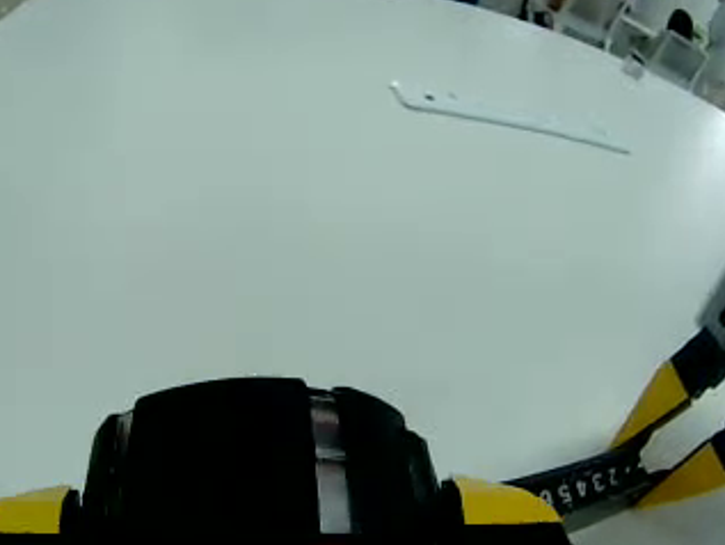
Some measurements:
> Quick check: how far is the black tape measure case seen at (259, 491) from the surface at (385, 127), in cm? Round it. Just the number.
33
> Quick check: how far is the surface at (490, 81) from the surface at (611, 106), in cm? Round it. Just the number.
25
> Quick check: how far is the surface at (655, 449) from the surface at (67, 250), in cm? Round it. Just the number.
31
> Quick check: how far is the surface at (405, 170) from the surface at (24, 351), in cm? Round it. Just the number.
26
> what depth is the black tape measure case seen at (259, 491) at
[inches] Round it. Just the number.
3
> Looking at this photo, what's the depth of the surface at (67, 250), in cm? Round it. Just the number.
20
